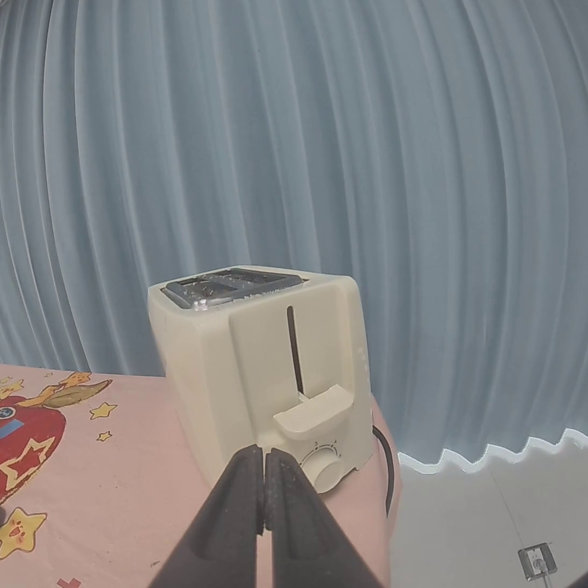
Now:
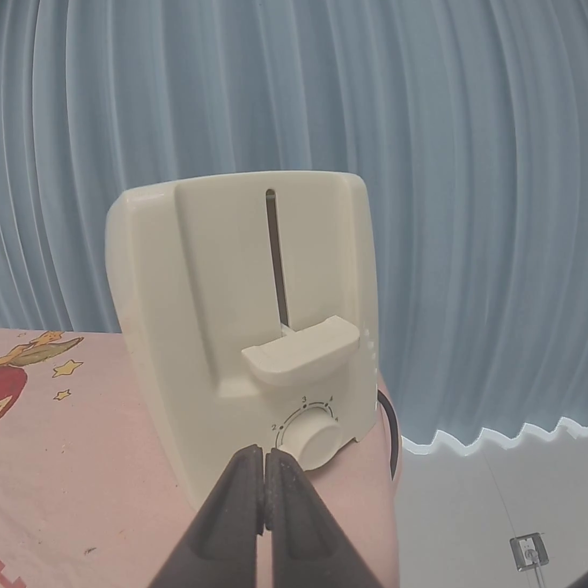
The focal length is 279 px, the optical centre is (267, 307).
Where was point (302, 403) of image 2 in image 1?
[315, 446]
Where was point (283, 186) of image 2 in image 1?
[299, 302]
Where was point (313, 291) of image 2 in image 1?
[320, 369]
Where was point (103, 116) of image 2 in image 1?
[114, 161]
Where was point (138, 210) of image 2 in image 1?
[204, 333]
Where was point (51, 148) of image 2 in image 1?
[64, 190]
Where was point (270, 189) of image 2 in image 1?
[290, 306]
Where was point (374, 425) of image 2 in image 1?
[371, 456]
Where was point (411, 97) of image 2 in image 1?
[403, 138]
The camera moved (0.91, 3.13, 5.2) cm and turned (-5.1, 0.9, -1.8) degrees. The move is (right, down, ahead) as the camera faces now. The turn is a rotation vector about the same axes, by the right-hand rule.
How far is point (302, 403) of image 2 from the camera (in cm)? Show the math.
Match in image 1: (315, 446)
Lens distortion: too large to triangulate
Depth by eye ≈ 12.4 cm
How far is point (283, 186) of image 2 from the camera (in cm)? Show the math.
Match in image 1: (299, 302)
Lens distortion: too large to triangulate
Depth by eye ≈ 10.4 cm
